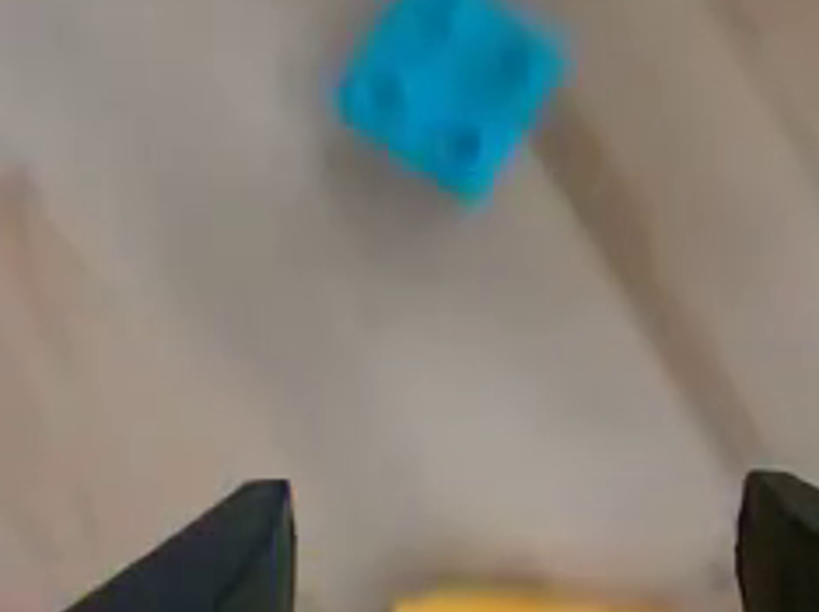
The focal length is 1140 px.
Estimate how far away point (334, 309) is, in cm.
23.3
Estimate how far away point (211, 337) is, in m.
0.236
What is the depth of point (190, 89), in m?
0.226
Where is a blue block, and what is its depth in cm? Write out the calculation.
Location: (456, 68)
Edges: (398, 159), (502, 2)
Span in the image = √((502 - 398)² + (159 - 2)²) = 188 px
Real span ≈ 3.5 cm
Depth = focal length · real span / span in the image = 1140 · 3.5 / 188 = 21.2 cm
